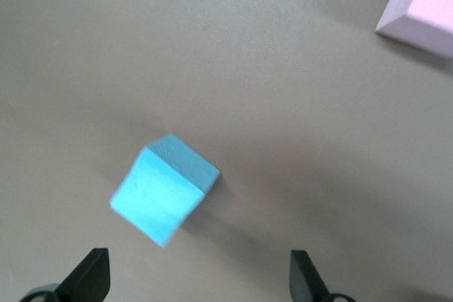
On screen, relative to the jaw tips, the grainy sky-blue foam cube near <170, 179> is higher.
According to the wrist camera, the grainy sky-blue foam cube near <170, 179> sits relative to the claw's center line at 0.023 m up.
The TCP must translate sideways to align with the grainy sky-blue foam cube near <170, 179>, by 0.030 m to the left.
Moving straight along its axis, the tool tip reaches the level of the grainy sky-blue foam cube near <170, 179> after 0.083 m.
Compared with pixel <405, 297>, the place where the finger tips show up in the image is higher.
